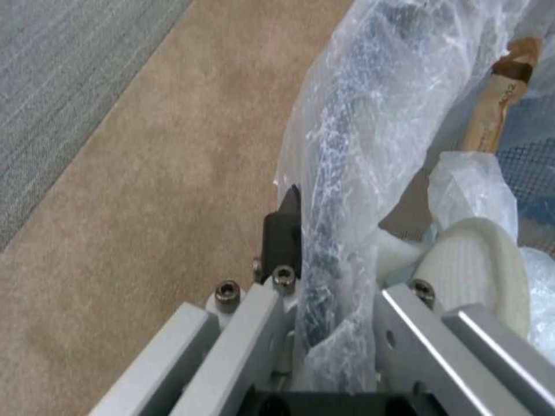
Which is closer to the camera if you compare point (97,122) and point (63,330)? Point (63,330).
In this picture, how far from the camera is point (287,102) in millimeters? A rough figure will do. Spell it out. Five hundred ninety-eight millimetres.
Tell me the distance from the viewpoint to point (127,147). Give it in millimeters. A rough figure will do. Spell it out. Five hundred twenty-five millimetres.
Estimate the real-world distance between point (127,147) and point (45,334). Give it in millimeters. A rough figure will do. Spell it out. Two hundred sixty-three millimetres.
